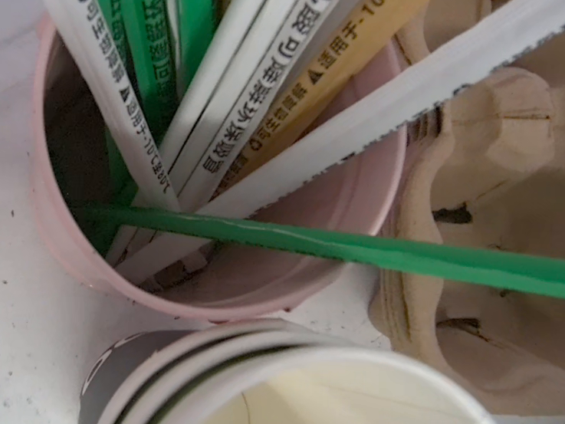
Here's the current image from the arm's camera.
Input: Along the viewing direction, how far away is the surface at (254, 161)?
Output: Approximately 0.170 m.
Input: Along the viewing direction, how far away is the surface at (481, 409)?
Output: Approximately 0.122 m.
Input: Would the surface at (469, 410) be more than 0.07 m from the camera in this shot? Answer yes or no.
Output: Yes.
